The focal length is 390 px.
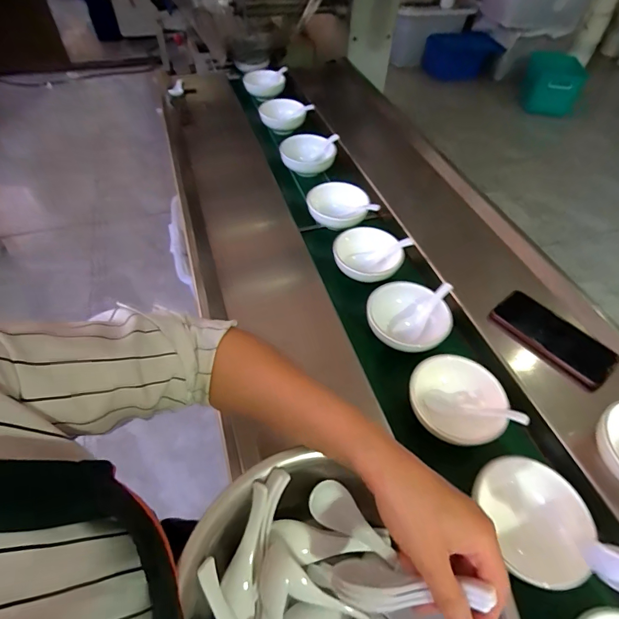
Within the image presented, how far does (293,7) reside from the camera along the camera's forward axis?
118.3cm

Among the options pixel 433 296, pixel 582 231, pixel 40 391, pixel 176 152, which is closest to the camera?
pixel 40 391

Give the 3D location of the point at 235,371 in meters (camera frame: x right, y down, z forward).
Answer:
(-0.065, 0.055, 0.338)

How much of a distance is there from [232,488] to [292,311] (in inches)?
35.47

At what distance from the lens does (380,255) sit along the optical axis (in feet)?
2.196

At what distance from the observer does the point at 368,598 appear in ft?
0.933

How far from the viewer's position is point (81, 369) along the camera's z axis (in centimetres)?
24.6

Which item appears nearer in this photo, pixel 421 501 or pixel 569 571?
pixel 421 501

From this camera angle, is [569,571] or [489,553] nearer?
[489,553]

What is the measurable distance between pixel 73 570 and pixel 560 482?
1.513 ft

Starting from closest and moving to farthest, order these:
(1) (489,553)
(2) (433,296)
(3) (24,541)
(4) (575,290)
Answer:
(3) (24,541)
(1) (489,553)
(2) (433,296)
(4) (575,290)

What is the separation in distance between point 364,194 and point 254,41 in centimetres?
83.9

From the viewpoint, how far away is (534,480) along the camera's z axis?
435 millimetres

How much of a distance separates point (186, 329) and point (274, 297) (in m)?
0.892

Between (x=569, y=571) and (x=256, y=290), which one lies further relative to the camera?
(x=256, y=290)

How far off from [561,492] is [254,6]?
1.438 m

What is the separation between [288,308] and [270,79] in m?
0.694

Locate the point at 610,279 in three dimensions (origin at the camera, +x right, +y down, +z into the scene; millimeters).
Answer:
(1477, -147, 1895)

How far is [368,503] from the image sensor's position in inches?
15.08

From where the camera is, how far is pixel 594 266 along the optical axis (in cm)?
193.7

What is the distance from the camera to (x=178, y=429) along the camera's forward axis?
1337 mm

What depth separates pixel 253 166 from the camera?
4.482 feet

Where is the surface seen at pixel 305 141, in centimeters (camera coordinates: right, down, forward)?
(-0.9, -39.0, 89.9)
